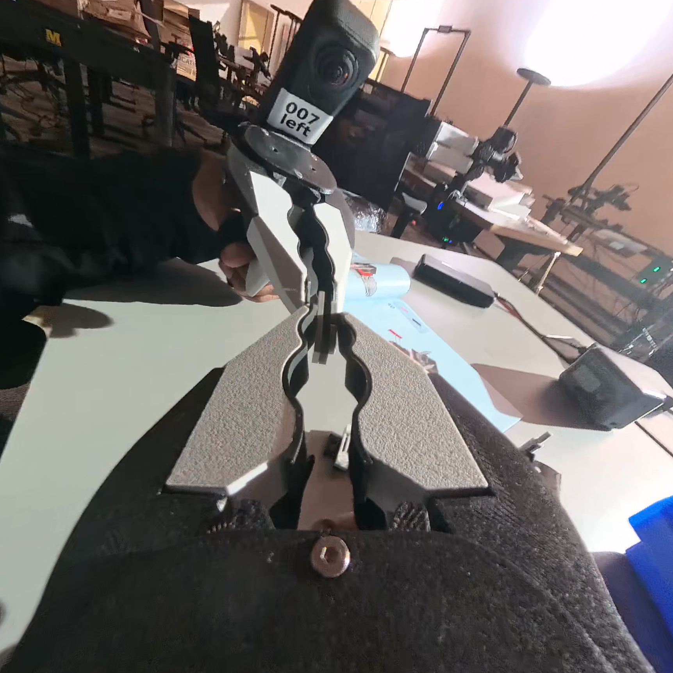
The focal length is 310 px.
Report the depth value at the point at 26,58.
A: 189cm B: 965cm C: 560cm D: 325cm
A

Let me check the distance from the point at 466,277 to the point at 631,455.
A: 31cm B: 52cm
A

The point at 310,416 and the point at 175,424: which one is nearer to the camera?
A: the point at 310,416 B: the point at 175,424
B

